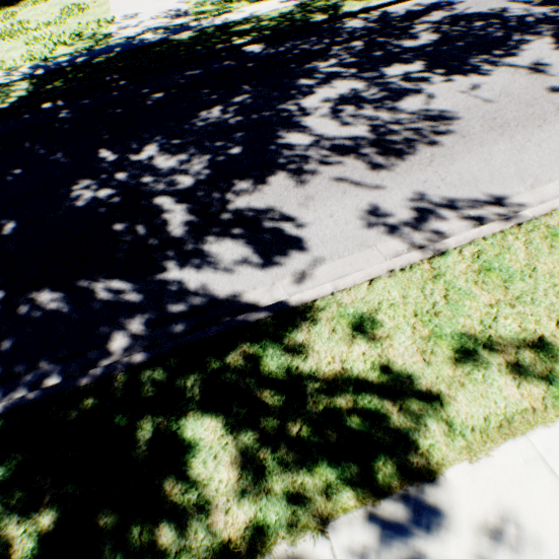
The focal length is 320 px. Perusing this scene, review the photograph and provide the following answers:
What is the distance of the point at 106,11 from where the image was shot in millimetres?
14736

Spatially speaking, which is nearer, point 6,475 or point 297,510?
point 297,510

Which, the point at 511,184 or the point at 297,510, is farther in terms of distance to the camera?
the point at 511,184

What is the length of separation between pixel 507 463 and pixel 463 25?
392 inches

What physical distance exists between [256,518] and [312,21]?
1175cm

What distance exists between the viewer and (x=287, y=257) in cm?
427

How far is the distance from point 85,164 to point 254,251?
445cm

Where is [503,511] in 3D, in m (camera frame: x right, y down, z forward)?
(1.63, 1.69, 2.23)

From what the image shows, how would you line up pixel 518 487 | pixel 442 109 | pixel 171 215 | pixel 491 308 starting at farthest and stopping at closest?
pixel 442 109 > pixel 171 215 > pixel 491 308 > pixel 518 487

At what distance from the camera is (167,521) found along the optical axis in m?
2.54

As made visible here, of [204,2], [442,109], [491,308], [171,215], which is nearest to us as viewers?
[491,308]

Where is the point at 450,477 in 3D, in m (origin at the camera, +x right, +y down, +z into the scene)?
(1.34, 1.54, 2.41)

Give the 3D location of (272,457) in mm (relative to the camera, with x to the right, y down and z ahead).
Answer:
(-58, 1517, 2705)

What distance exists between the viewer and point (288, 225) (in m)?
4.63

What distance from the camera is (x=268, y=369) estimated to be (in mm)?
3206

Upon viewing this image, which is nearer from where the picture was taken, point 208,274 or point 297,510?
point 297,510

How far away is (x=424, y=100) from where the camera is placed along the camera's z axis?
617 centimetres

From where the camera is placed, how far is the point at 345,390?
2.96m

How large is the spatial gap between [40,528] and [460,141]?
22.9ft

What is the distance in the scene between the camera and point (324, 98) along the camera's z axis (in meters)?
6.82

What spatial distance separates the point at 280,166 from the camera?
18.2 ft

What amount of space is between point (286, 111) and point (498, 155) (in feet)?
13.0

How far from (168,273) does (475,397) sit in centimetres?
377
